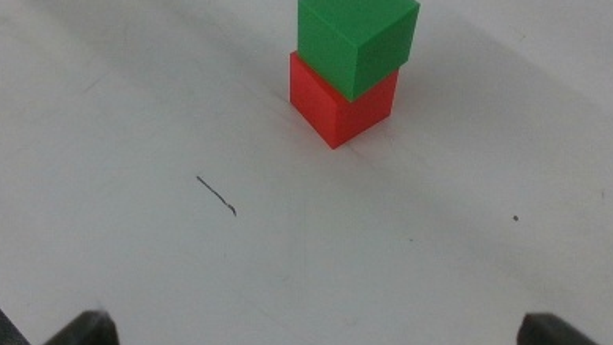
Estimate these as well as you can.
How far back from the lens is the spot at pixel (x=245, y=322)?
16.4 in.

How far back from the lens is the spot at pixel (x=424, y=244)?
17.5 in.

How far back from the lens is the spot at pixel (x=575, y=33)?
20.9 in.

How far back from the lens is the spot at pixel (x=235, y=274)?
17.0 in.

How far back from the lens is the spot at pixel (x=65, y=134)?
18.9 in.

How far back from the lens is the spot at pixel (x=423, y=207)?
18.0 in.

